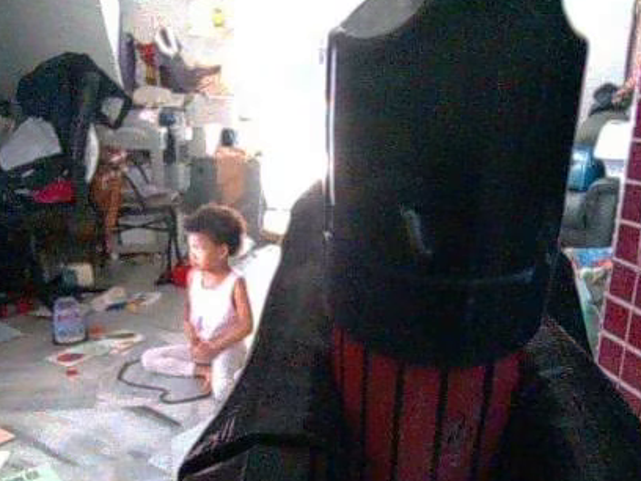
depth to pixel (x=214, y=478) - 6.4 centimetres
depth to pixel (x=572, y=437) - 6.2 centimetres
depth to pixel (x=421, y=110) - 5.9 centimetres
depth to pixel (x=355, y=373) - 6.6 centimetres
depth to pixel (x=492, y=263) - 5.9 centimetres
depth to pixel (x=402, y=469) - 6.8 centimetres
